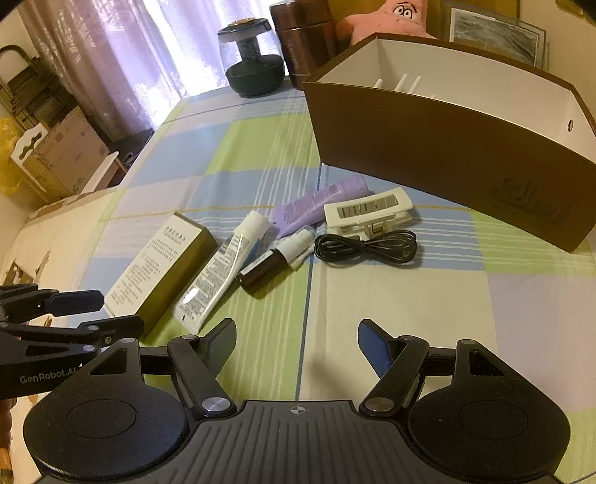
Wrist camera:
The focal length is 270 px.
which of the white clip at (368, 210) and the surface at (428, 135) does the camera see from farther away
white clip at (368, 210)
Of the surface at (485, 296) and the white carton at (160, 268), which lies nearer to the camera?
surface at (485, 296)
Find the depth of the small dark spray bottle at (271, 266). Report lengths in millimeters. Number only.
259
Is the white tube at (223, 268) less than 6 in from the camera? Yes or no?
No
